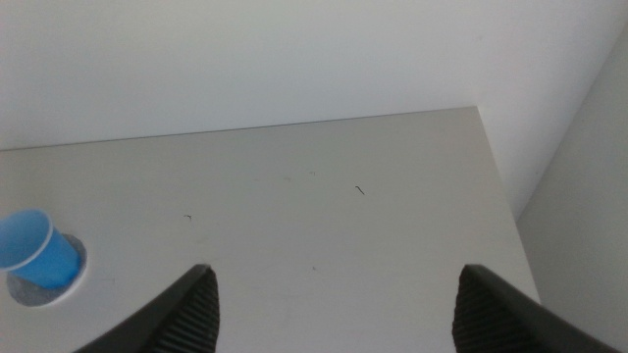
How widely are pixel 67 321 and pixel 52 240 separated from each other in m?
0.094

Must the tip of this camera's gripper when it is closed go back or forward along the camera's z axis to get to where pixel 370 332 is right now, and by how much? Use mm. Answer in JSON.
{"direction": "forward", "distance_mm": 335}

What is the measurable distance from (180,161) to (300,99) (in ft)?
0.599

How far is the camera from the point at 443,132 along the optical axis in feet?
1.973

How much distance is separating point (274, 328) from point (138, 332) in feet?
1.325

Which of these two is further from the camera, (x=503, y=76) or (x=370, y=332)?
(x=503, y=76)

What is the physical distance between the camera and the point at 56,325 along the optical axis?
0.479 meters

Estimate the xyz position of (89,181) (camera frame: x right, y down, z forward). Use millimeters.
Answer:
(-295, 8, 587)

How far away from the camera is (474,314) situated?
105 millimetres

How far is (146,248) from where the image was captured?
52.6cm

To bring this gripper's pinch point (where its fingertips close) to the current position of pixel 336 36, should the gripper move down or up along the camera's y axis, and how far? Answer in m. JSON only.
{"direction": "up", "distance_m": 0.192}

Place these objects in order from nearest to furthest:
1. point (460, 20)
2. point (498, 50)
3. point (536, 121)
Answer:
point (460, 20), point (498, 50), point (536, 121)

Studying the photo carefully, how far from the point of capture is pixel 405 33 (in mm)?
515

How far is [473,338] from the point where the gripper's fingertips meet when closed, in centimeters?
3.4

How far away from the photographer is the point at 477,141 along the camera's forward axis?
588mm

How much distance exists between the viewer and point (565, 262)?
2.321 feet

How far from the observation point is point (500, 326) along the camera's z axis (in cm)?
9.2

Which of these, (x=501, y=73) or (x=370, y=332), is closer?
(x=370, y=332)

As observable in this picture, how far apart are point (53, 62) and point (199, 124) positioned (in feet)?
0.604

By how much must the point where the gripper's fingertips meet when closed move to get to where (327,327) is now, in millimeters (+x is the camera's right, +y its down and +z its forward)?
(7, 125, 342)

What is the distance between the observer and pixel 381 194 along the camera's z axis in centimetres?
55.0

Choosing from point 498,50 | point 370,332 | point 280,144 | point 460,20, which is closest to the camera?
point 370,332

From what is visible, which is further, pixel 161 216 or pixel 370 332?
pixel 161 216

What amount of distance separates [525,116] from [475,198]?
18.9 centimetres

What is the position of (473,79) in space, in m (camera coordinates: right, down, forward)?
(0.207, -0.124, 0.580)

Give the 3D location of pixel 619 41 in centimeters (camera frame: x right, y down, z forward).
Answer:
(36.9, -16.2, 53.6)

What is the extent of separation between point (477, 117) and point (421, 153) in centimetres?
10.2
